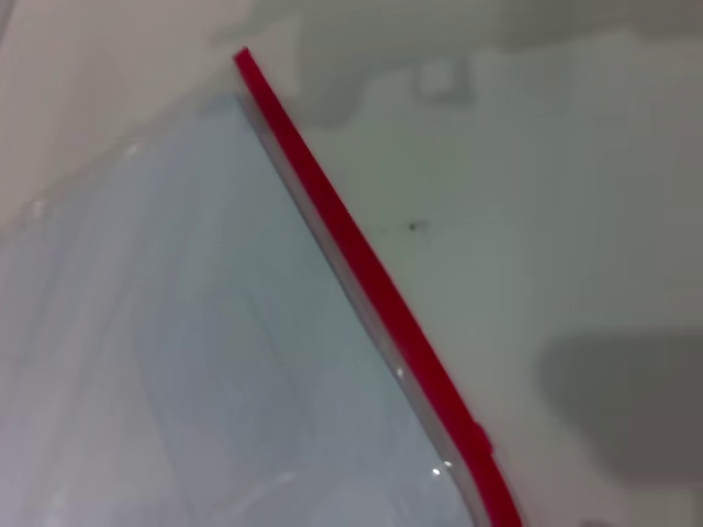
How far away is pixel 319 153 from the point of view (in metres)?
0.323

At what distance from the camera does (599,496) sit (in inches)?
9.02

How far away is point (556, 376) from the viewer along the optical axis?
0.248m

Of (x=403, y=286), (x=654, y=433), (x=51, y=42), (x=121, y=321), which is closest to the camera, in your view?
(x=654, y=433)

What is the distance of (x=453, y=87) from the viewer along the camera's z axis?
12.12 inches

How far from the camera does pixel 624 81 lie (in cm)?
27.8

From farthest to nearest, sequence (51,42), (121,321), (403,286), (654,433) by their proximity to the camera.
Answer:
1. (51,42)
2. (121,321)
3. (403,286)
4. (654,433)

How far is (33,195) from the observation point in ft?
1.277

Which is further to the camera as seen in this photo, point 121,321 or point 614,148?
point 121,321

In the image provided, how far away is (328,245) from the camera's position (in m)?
0.303

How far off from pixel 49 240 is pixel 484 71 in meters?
0.246

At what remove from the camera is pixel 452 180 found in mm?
291

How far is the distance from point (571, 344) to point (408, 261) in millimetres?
74

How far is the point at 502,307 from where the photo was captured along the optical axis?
0.865 feet

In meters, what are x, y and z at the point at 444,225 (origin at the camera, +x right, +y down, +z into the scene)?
(0.043, -0.017, 0.285)

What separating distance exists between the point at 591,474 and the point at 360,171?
0.159 metres

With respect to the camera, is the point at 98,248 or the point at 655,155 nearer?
the point at 655,155

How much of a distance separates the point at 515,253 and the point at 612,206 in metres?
0.040

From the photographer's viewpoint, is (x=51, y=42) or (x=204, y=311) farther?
(x=51, y=42)

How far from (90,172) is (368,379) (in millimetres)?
210

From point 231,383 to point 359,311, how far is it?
0.218 feet

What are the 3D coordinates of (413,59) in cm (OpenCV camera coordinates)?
(3.3, -9.9, 32.1)

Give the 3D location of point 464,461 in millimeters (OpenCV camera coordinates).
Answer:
(44, 72, 249)
